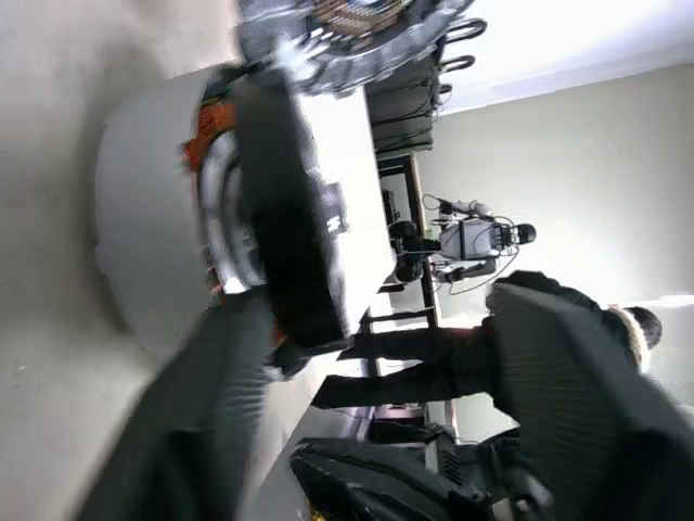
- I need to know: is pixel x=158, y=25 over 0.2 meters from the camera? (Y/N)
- N.
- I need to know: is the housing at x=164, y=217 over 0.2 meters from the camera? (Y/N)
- N.
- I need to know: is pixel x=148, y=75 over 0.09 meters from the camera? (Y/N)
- Y.
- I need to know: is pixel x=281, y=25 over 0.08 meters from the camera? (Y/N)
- Y.
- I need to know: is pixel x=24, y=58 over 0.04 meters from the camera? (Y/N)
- Y.
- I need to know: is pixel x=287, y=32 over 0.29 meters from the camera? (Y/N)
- N.
